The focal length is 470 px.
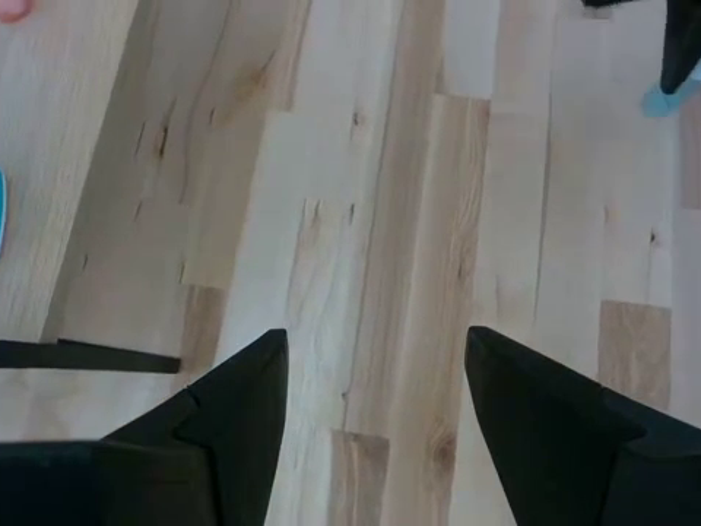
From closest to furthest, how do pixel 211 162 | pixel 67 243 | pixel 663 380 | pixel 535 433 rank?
1. pixel 535 433
2. pixel 67 243
3. pixel 663 380
4. pixel 211 162

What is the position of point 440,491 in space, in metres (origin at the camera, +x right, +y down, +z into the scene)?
(0.059, 0.150, 0.310)

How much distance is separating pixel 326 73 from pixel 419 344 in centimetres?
22.9

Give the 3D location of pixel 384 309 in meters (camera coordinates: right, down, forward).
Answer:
(0.024, 0.033, 0.340)

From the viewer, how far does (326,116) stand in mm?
378

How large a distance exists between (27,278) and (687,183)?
41.9 centimetres

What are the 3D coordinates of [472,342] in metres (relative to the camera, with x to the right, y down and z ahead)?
(0.026, 0.017, 0.104)

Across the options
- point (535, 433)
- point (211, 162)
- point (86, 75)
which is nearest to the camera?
point (535, 433)

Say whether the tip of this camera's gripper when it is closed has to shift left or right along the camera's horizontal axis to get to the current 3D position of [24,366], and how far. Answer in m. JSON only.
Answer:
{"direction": "left", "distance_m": 0.139}

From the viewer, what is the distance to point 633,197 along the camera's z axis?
34.9cm

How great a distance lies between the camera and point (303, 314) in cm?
34.2

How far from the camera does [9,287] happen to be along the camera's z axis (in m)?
0.202

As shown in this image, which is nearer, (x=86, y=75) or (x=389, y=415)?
(x=86, y=75)

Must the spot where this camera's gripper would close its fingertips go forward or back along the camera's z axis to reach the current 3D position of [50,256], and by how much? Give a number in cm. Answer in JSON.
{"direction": "forward", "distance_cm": 9.5}

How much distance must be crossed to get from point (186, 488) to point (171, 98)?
1.304ft

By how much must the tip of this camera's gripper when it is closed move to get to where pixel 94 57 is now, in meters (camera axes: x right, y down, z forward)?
(-0.133, -0.122, 0.119)

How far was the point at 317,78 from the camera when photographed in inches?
15.23

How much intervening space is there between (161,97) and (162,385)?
23.5 centimetres

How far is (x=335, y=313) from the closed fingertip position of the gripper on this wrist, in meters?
0.233

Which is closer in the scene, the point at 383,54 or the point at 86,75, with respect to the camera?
the point at 86,75

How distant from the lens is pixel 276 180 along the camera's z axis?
36.8 centimetres

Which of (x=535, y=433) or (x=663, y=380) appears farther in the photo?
(x=663, y=380)

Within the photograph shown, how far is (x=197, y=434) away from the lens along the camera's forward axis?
6.0cm

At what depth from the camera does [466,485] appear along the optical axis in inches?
12.21

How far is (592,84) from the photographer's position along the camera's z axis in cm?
37.3

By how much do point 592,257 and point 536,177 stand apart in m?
0.070

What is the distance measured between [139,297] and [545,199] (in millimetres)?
312
